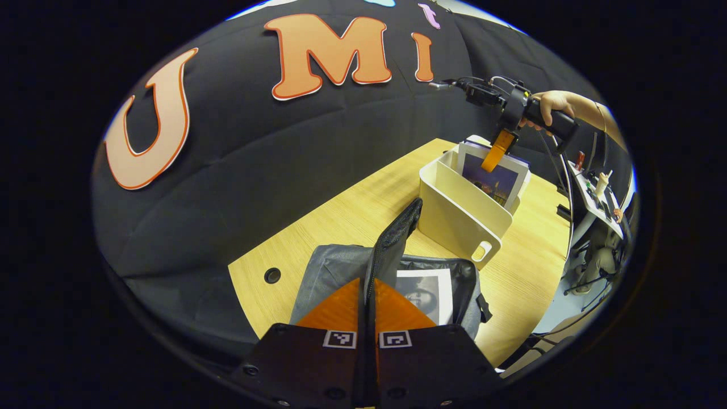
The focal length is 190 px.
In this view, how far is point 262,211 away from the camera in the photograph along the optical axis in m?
0.451

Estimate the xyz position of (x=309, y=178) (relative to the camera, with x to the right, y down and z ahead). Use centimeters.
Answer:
(-15.2, -9.8, 49.8)

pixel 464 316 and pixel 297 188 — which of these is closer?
pixel 464 316

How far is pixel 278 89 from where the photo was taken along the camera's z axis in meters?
0.270

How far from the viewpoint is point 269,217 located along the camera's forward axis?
0.481 meters

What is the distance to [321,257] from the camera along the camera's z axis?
1.387 feet

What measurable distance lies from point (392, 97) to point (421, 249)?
548 millimetres

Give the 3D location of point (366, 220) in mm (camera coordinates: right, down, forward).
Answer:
(9, 40, 538)

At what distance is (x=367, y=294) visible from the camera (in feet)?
0.351

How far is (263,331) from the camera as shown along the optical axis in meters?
0.298

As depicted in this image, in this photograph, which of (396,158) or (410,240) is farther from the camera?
(396,158)

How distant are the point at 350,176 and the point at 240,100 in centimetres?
44.1

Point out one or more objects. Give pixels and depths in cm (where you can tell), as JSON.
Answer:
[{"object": "black-and-white cover", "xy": [423, 294]}, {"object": "cluttered desk", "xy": [593, 196]}, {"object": "grey schoolbag", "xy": [341, 267], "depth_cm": 39.6}]

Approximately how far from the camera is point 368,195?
24.23 inches

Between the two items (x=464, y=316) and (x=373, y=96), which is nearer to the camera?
(x=464, y=316)

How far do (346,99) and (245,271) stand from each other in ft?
2.102

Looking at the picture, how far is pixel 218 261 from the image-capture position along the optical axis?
1.367ft

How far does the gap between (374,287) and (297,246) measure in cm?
43.7
